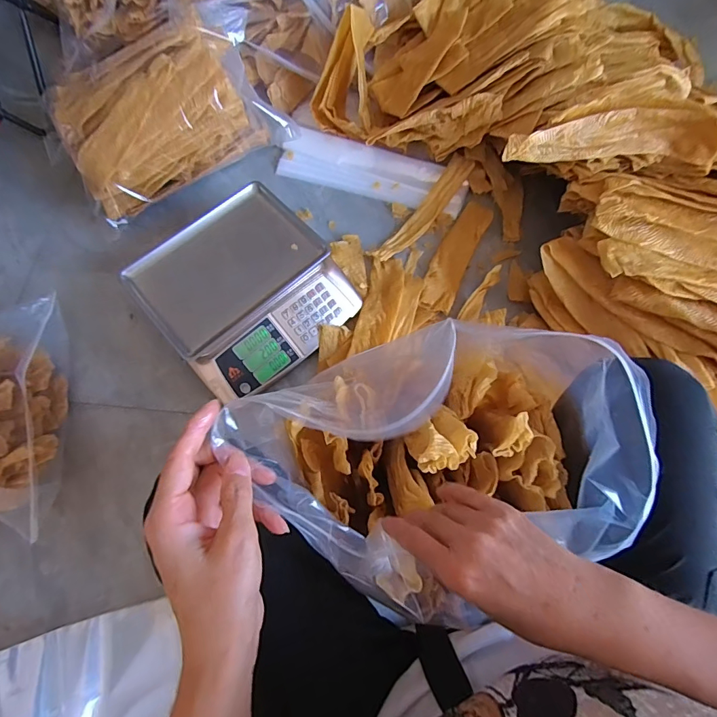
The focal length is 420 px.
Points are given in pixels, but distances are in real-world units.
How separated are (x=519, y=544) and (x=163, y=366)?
2.467ft

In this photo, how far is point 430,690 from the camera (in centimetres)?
33.2

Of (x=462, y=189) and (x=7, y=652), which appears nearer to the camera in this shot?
(x=7, y=652)

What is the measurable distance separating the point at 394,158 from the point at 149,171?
0.52 meters

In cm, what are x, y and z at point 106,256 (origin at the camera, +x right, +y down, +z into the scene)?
(-53.1, -21.4, 88.3)

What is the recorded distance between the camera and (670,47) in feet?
3.16

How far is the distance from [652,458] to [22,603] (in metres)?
0.90

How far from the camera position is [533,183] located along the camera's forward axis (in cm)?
91.9

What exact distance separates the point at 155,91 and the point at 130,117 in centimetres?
6.8

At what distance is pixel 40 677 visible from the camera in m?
0.61

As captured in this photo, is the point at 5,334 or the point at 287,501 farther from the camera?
the point at 5,334

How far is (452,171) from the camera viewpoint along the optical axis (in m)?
0.93

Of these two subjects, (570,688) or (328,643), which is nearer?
(570,688)

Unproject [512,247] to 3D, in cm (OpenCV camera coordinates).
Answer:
(32.7, -23.6, 88.9)

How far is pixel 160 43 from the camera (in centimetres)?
77.3

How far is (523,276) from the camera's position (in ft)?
2.76

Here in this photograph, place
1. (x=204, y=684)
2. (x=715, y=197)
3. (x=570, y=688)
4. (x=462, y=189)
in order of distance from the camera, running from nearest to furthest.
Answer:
1. (x=204, y=684)
2. (x=570, y=688)
3. (x=715, y=197)
4. (x=462, y=189)

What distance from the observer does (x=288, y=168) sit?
3.193 feet

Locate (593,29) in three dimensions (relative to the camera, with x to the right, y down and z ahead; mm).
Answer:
(529, -739, 940)

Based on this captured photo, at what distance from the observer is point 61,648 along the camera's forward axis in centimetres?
63.3

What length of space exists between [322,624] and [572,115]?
0.84 meters

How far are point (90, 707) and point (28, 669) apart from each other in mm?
105

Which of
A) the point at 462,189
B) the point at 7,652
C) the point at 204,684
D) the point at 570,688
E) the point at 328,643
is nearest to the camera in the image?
the point at 204,684
